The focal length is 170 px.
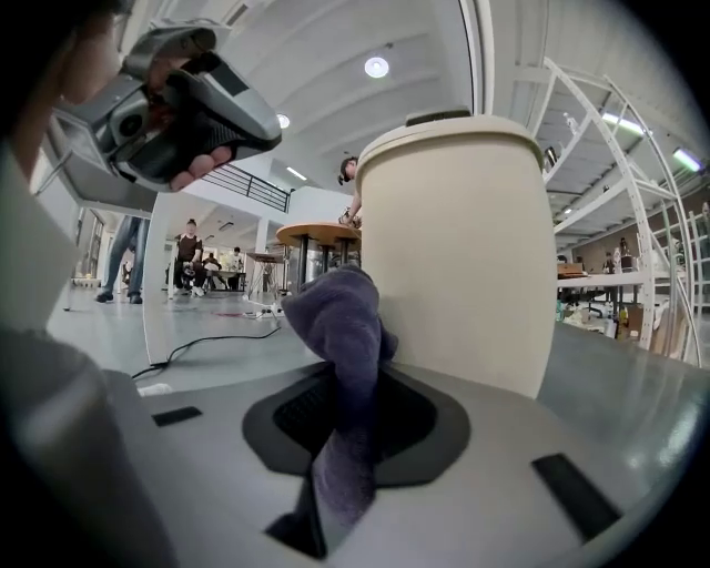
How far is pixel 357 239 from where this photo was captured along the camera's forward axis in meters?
1.590

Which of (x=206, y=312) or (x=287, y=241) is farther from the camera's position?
(x=287, y=241)

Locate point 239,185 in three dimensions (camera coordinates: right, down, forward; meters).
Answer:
(-3.557, -2.817, 4.085)

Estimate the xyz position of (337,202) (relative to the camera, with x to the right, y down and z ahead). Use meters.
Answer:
(-0.515, -2.119, 4.406)

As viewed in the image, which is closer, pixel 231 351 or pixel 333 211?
pixel 231 351

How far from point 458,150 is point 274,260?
331.1 centimetres

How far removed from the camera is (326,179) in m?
6.942

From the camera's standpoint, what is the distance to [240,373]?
14.02 inches

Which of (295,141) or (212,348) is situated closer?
(212,348)

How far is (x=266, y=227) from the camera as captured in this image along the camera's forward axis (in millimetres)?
4952

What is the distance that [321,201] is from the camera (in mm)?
4704

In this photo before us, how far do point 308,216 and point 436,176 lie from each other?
5.288 meters

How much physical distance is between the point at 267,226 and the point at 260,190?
49.73 inches

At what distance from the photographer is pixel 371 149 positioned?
0.142 meters

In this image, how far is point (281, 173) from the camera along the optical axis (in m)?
5.735

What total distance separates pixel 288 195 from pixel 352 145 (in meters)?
3.078

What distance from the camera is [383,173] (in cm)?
13.8

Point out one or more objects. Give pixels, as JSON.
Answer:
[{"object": "beige trash bin", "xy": [462, 243]}]
